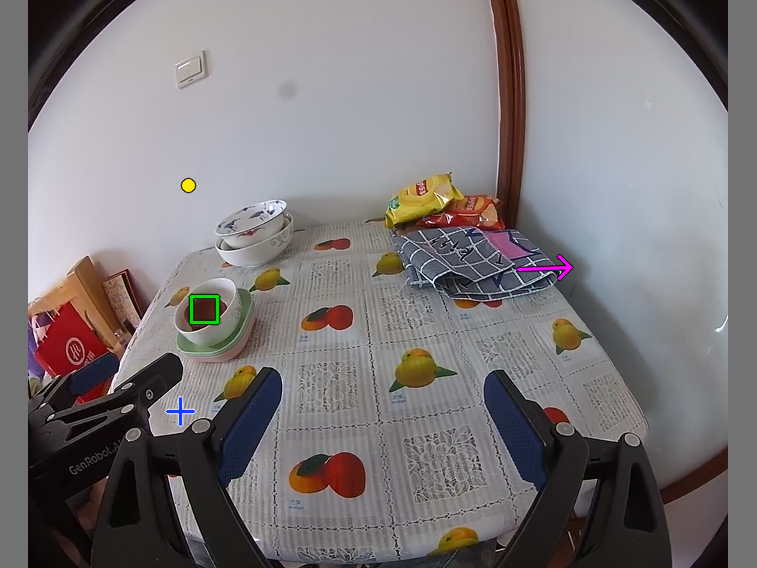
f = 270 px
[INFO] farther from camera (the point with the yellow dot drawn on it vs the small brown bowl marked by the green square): point with the yellow dot drawn on it
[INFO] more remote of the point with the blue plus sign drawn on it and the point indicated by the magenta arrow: point indicated by the magenta arrow
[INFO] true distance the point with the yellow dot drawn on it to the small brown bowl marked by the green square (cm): 45
